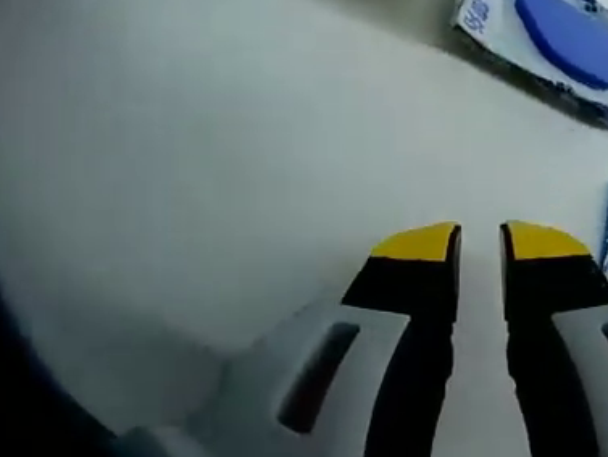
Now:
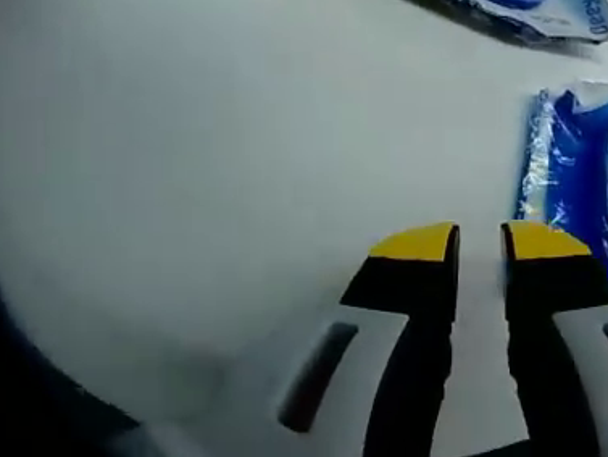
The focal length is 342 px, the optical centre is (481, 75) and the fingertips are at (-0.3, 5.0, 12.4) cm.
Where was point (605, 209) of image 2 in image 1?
out of view
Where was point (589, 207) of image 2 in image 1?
out of view
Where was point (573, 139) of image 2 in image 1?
out of view
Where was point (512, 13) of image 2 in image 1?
[598, 97]
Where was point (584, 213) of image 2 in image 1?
out of view
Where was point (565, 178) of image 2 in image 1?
out of view
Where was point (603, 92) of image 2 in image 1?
out of view
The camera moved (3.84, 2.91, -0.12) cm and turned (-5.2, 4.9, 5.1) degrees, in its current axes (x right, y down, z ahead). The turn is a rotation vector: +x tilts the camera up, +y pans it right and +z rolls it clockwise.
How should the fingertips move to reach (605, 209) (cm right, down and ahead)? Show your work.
In image 1: out of view, so can't triangulate
Depth ≈ 16.4 cm
Right of the camera ≈ 6.6 cm
Down from the camera ≈ 7.1 cm
From the fingertips = (right, down, depth) − fingertips = (6.6, 7.1, 16.4) − (-0.3, 5.0, 12.4) = (6.9, 2.1, 4.0) cm
If I closed now, would that point be between the fingertips? no
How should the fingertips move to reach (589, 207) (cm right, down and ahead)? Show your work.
In image 1: out of view, so can't triangulate
Depth ≈ 17.3 cm
Right of the camera ≈ 6.0 cm
Down from the camera ≈ 7.3 cm
From the fingertips = (right, down, depth) − fingertips = (6.0, 7.3, 17.3) − (-0.3, 5.0, 12.4) = (6.3, 2.3, 4.9) cm
If I closed now, would that point be between the fingertips? no
